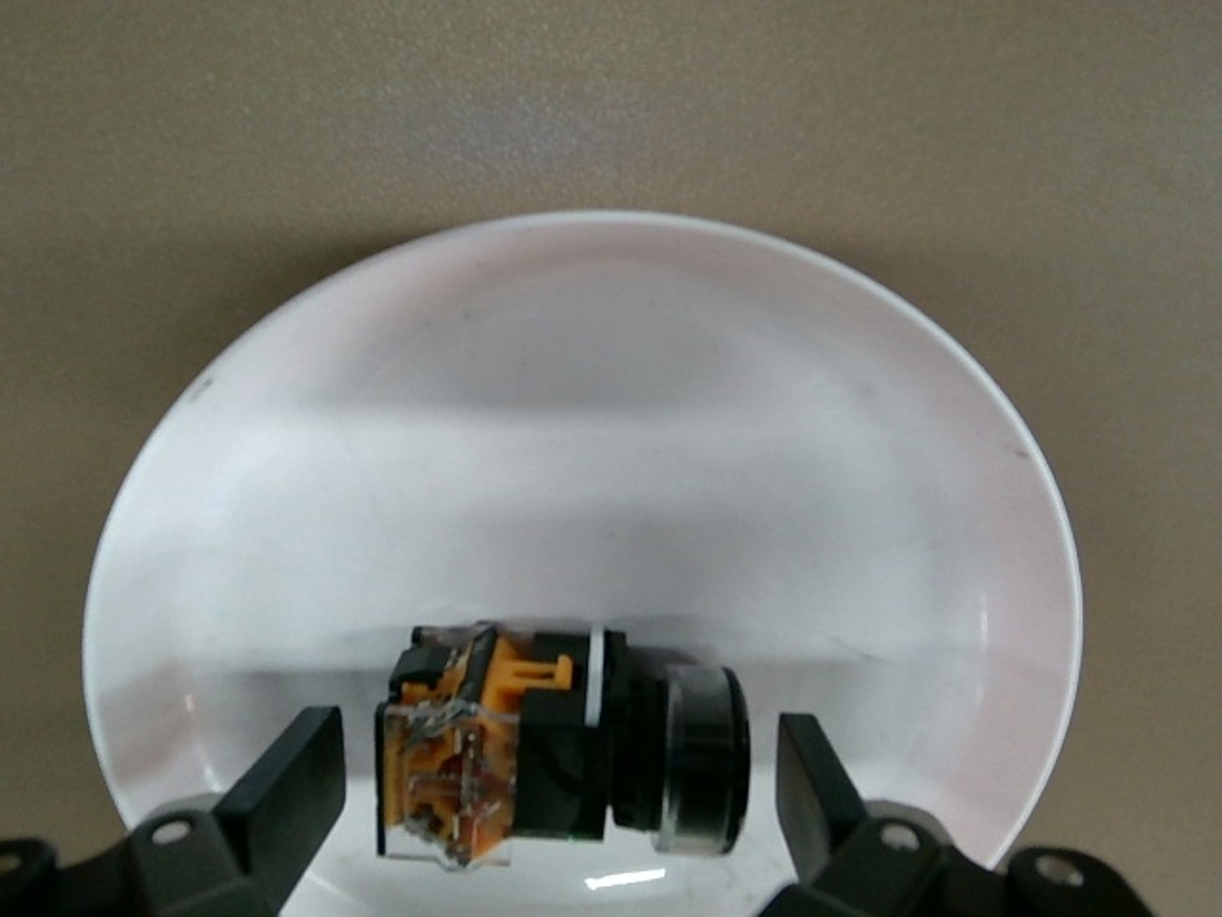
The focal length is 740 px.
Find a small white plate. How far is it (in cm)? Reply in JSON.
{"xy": [676, 430], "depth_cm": 14.1}
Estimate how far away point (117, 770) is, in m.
0.134
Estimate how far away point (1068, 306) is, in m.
0.140
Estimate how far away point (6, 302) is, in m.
0.127
